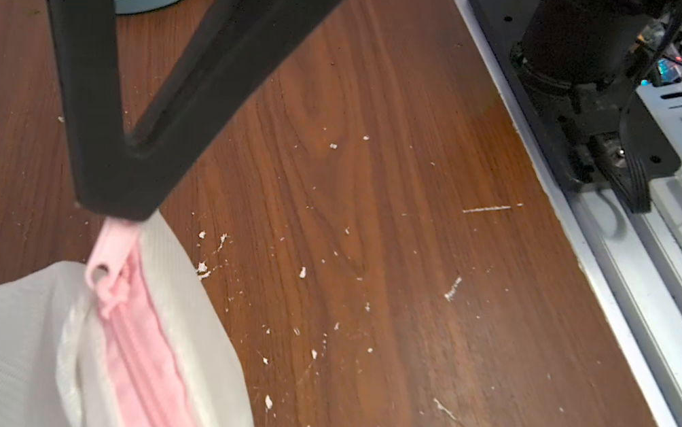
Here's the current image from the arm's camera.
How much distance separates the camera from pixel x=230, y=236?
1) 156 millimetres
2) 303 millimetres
2)
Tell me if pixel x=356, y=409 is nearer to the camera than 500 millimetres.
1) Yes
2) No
1)
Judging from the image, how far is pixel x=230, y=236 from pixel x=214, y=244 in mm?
12 millimetres.
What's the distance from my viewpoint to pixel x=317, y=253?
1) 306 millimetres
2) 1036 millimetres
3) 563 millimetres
1)
